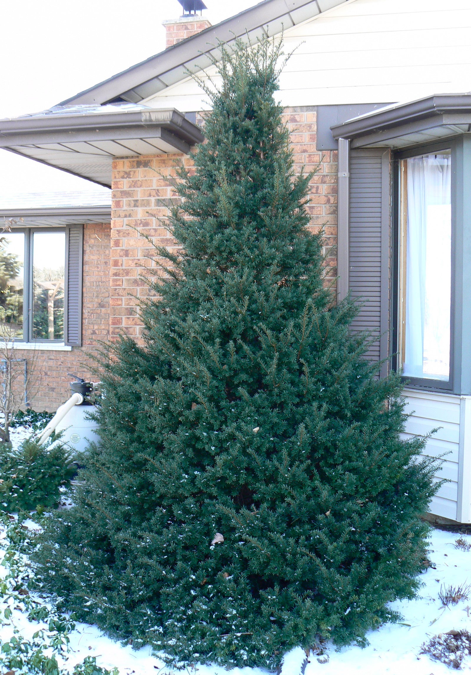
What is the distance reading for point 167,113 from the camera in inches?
153

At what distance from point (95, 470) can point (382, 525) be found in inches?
67.6

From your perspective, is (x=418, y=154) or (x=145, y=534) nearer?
(x=145, y=534)

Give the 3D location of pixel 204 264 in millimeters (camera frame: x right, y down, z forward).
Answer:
(-183, -426, 2932)

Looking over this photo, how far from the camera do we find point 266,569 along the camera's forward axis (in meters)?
2.54

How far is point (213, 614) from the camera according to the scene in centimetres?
259

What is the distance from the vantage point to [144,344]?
4.36m

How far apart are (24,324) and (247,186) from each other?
7145 mm

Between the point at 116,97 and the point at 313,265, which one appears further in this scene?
the point at 116,97

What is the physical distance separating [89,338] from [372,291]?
556 cm

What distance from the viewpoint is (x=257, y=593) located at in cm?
270

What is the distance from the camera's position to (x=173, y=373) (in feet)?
9.67

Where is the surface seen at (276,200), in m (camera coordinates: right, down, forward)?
(0.24, -0.79, 2.91)

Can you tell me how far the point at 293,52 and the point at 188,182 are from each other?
2.16 m

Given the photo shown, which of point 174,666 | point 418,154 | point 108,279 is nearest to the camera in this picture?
point 174,666

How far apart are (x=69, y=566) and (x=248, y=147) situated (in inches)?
104

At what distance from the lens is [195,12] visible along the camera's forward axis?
6.65m

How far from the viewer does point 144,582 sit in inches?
103

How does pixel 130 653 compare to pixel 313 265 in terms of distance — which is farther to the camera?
pixel 313 265

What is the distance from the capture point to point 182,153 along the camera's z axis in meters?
4.48

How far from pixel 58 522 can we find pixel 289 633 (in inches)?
60.4

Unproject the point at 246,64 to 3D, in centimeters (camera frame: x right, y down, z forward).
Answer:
(7, -171, 315)

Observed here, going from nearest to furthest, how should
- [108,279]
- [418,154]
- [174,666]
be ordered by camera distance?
[174,666] → [418,154] → [108,279]
